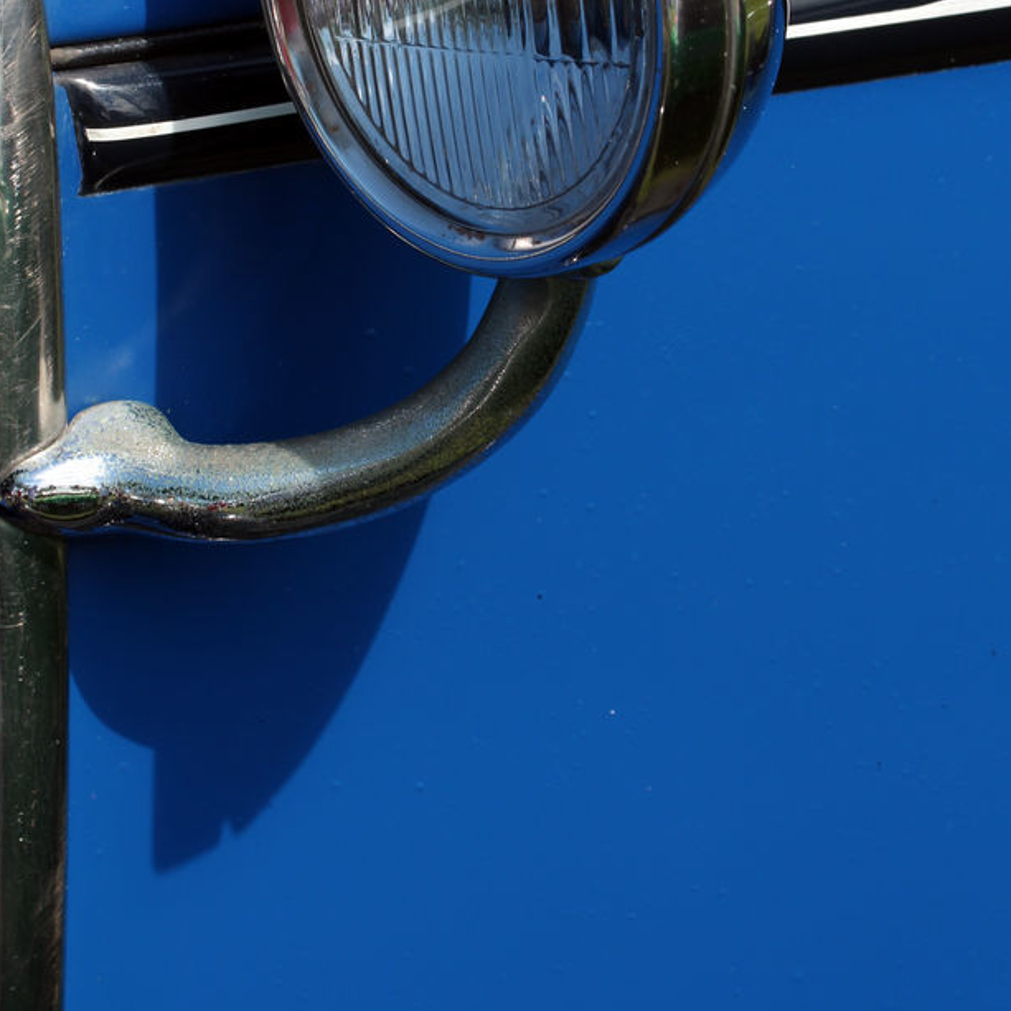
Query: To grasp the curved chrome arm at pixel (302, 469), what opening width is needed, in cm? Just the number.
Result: 2.8
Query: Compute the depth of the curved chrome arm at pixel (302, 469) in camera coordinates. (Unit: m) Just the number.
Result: 0.926
